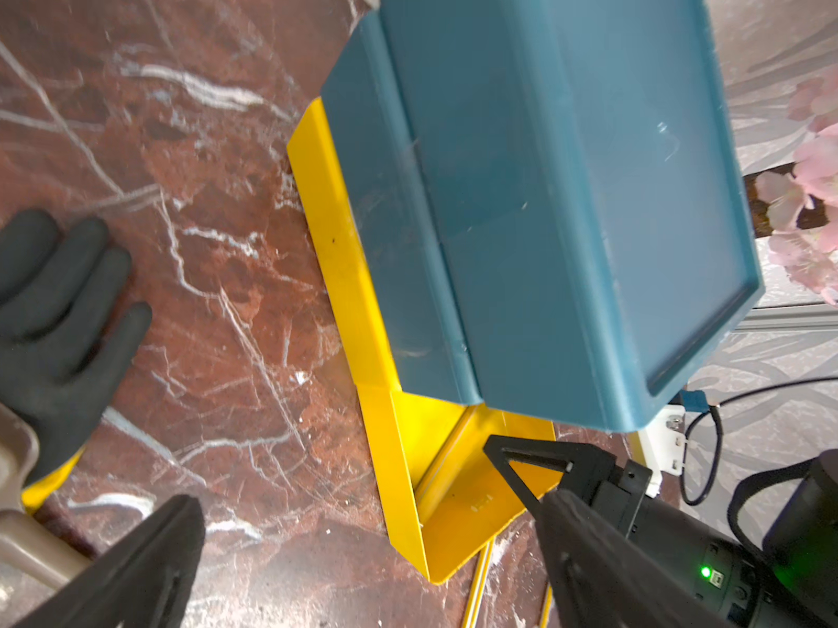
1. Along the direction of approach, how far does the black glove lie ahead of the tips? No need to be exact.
11 cm.
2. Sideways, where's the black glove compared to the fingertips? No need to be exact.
Left: 19 cm.
